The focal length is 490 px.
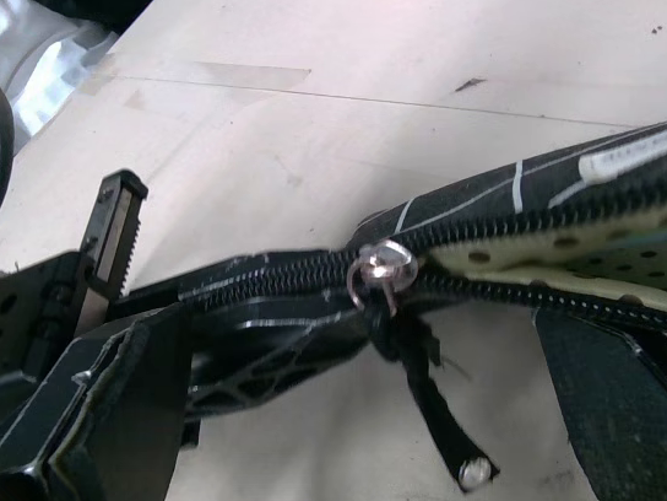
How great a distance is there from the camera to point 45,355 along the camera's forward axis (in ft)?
0.357

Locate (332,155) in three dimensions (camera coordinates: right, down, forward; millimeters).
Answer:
(0, -49, 253)

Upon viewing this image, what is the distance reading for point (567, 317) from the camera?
0.262ft

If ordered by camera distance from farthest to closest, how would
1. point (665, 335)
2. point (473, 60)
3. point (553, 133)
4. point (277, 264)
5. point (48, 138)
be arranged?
point (48, 138) → point (473, 60) → point (553, 133) → point (277, 264) → point (665, 335)

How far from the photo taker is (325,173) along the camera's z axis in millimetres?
246

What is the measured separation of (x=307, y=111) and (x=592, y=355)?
0.792ft

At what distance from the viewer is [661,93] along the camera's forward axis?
0.623ft

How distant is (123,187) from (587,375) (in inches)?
5.46

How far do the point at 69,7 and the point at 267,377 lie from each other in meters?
0.869

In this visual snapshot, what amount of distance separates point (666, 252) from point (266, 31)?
1.194 feet

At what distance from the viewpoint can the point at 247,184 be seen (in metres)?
0.271

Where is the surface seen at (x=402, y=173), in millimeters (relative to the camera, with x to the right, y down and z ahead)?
(32, -35, 224)

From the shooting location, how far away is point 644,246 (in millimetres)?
70

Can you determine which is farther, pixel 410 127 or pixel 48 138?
pixel 48 138

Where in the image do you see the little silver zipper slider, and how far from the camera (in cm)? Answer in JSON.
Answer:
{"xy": [384, 269], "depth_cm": 8.0}

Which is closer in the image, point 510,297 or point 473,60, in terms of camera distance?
point 510,297

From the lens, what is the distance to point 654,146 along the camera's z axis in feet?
0.216

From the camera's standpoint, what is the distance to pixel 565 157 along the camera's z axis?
0.075 m
